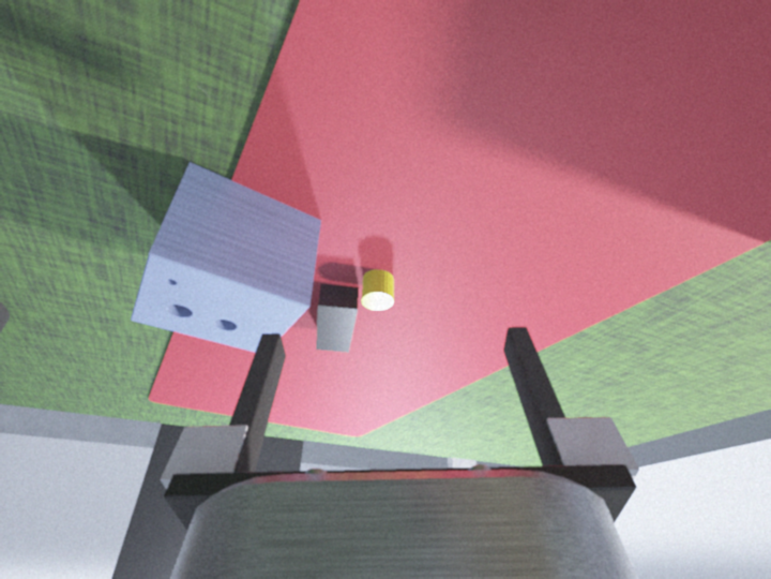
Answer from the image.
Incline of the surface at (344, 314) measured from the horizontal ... 0°
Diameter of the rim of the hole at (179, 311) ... 1 cm
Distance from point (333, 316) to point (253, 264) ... 9 cm
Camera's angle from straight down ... 55°
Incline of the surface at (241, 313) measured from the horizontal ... 0°
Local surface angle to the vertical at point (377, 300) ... 90°
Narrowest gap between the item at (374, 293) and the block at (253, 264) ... 4 cm
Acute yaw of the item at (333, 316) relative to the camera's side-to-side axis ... 81°
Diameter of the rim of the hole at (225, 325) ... 1 cm
